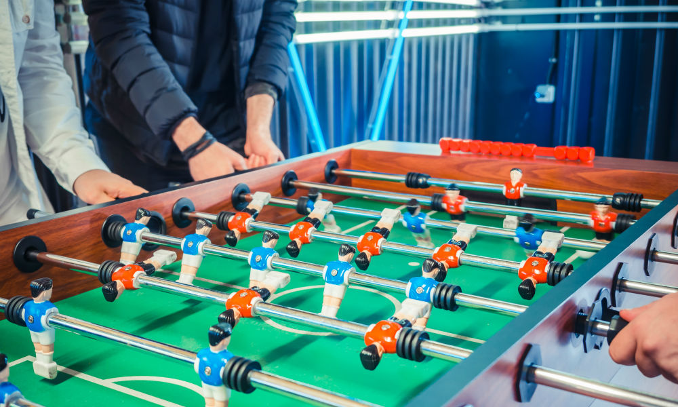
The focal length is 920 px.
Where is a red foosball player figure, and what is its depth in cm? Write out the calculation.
Position in the image: (133, 273)
Edges: (102, 292), (173, 252)
Apparent span = √((173 − 102)² + (292 − 252)²) = 81 px
Physical span ≈ 10.6 cm
Depth = focal length × physical span ÷ apparent span = 920 × 10.6 ÷ 81 = 120.4 cm
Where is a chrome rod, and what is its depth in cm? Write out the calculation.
Position in the image: (445, 224)
Edges: (211, 214), (604, 245)
Apparent span = √((604 − 211)² + (245 − 214)²) = 394 px
Physical span ≈ 61.1 cm
Depth = focal length × physical span ÷ apparent span = 920 × 61.1 ÷ 394 = 142.7 cm
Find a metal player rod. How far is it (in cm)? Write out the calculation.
Position in the image: (258, 307)
Edges: (28, 253), (468, 355)
Apparent span = √((468 − 28)² + (355 − 253)²) = 452 px
Physical span ≈ 52.6 cm
Depth = focal length × physical span ÷ apparent span = 920 × 52.6 ÷ 452 = 107.1 cm
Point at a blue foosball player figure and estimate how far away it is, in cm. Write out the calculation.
Position in the image: (41, 325)
Edges: (38, 278), (45, 377)
Apparent span = √((45 − 38)² + (377 − 278)²) = 99 px
Physical span ≈ 11.5 cm
Depth = focal length × physical span ÷ apparent span = 920 × 11.5 ÷ 99 = 106.9 cm
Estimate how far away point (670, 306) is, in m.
0.94
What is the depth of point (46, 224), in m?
1.27
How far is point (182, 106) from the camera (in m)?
1.91
